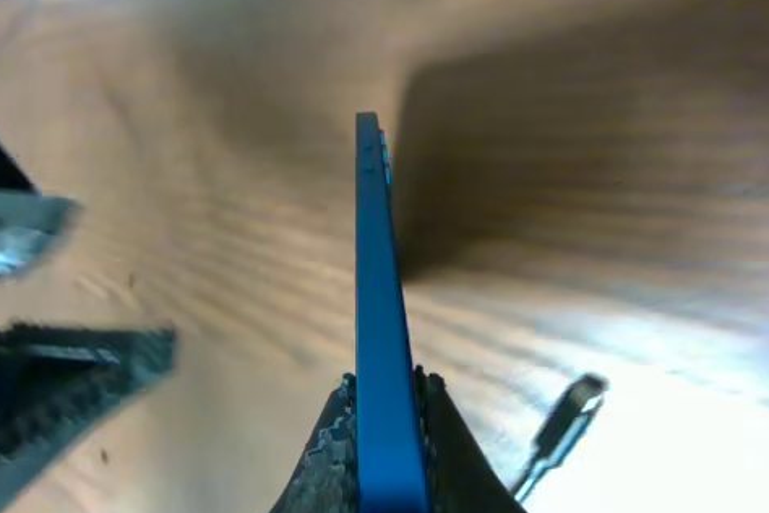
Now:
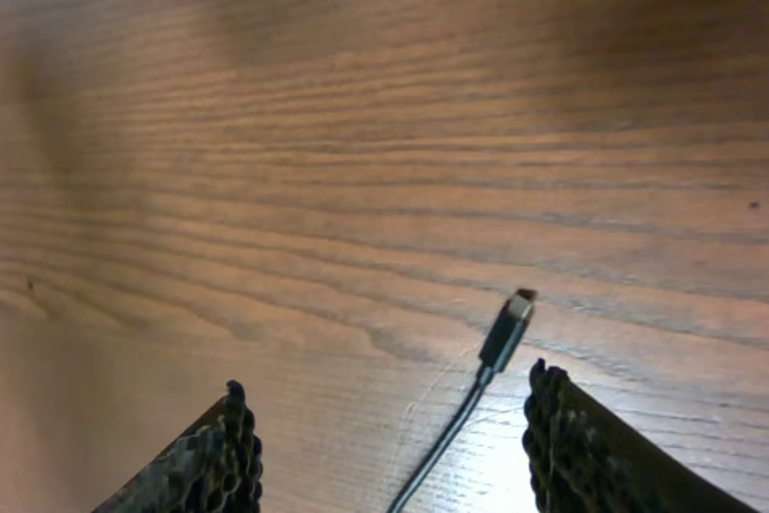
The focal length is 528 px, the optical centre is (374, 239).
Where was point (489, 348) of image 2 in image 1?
[546, 435]
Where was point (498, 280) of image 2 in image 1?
[563, 357]
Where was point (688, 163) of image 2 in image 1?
out of view
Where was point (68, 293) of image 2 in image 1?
[160, 293]
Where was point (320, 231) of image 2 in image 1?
hidden
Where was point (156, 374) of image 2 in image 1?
[229, 383]
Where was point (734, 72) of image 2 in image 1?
out of view
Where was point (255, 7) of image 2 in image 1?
[315, 21]
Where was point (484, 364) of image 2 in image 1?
[539, 453]
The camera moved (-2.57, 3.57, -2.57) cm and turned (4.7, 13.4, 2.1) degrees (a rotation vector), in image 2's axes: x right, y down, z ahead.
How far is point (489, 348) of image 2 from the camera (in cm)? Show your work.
In image 1: (546, 435)
Lens distortion: small
Corrected for the turn = (546, 435) rotated by (-4.7, -13.4, -2.1) degrees = (428, 471)
Disparity in y = 471 - 348 = 123 px
Pixels from centre = 471 - 239 = 232 px
Depth = (focal length * move down - pixels from centre * move ahead) / disparity = (528 * 3.57 - 232 * (-2.57)) / 123 = (1884.96 - (-596.24)) / 123 = 2481.2 / 123 = 20.2 cm
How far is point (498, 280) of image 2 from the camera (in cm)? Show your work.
In image 1: (563, 357)
Lens distortion: small
Corrected for the turn = (563, 357) rotated by (-4.7, -13.4, -2.1) degrees = (439, 391)
Disparity in y = 391 - 280 = 111 px
Pixels from centre = 391 - 239 = 152 px
Depth = (focal length * move down - pixels from centre * move ahead) / disparity = (528 * 3.57 - 152 * (-2.57)) / 111 = (1884.96 - (-390.64)) / 111 = 2275.6 / 111 = 20.5 cm
